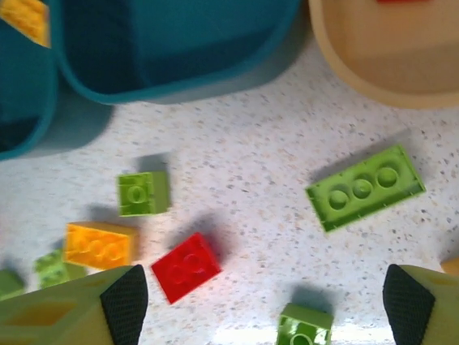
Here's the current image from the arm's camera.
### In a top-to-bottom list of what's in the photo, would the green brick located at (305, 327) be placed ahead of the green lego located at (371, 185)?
No.

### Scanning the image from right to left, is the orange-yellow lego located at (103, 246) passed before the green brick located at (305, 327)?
No.

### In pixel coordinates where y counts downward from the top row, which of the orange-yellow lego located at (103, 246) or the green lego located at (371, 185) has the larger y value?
The orange-yellow lego.

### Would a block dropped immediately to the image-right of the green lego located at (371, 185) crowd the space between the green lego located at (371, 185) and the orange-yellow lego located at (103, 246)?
No.

